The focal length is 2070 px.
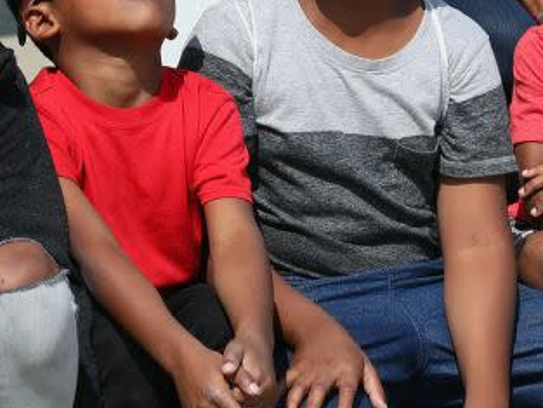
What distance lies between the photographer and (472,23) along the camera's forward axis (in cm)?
389

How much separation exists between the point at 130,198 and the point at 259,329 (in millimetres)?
335

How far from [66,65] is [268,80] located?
0.38 meters

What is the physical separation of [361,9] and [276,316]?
63 cm

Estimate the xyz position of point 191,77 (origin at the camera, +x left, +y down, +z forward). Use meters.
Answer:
(0.14, -0.22, 3.60)

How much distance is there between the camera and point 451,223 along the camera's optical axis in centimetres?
378

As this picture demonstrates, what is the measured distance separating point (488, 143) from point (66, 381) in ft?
3.39

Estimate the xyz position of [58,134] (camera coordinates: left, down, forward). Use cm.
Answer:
(36, -12, 347)

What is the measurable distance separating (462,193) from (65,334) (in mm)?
975

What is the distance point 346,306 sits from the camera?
368 centimetres

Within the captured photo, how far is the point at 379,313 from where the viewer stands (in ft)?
12.0

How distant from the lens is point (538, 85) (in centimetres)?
401

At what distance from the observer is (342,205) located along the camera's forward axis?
375cm

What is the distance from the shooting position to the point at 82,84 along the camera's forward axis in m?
3.57

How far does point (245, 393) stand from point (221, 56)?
747 millimetres

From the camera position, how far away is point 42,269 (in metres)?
3.12

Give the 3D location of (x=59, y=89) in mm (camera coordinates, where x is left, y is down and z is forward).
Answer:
(359, -194, 3528)

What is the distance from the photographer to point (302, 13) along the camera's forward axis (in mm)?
3802
